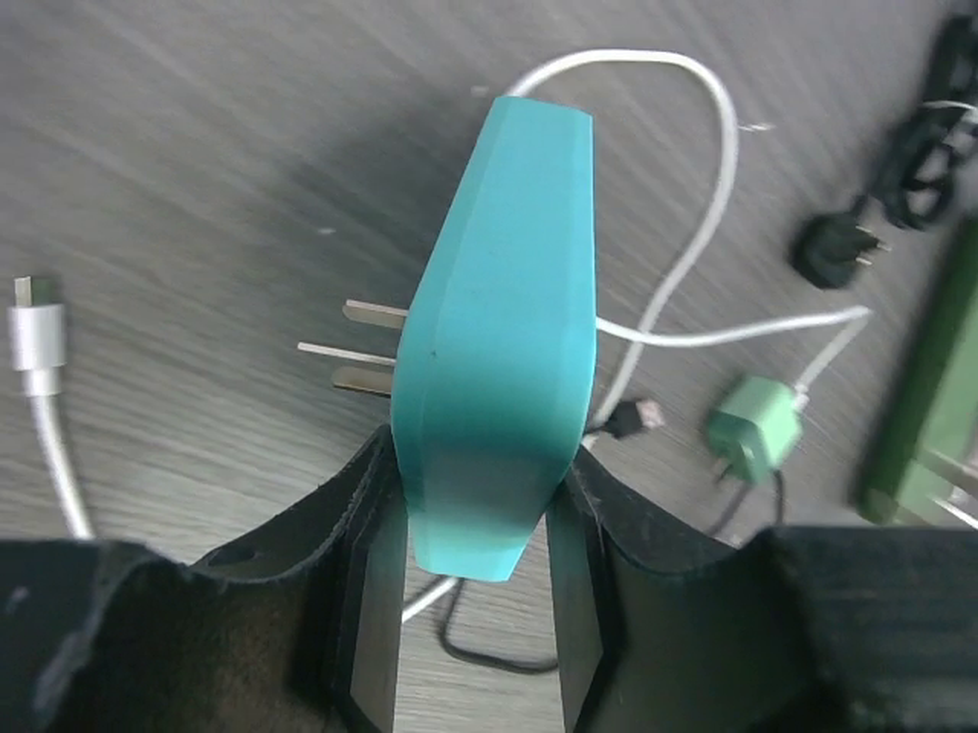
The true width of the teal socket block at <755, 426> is 4.9 centimeters.
